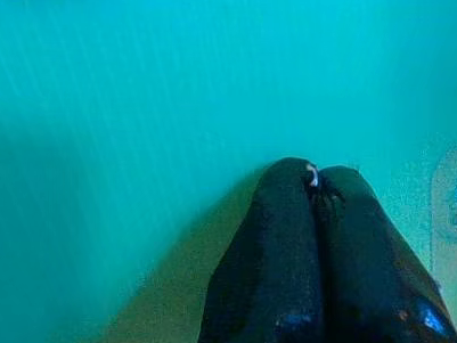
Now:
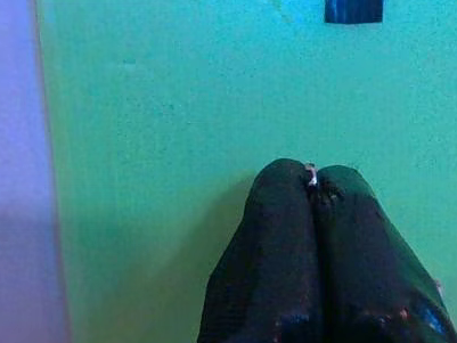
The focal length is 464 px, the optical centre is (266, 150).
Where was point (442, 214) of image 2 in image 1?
hidden
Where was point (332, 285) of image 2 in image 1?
on the gripper
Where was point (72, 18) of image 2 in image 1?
out of view
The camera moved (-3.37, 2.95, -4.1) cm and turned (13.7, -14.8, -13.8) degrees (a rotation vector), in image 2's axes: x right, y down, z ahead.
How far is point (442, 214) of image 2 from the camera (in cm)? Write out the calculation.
Same point in image 1: hidden, so can't triangulate
Depth ~ 13.7 cm
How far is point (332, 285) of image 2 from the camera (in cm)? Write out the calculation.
Same point in image 1: it moves with the camera, so can't triangulate
Depth ~ 6.5 cm
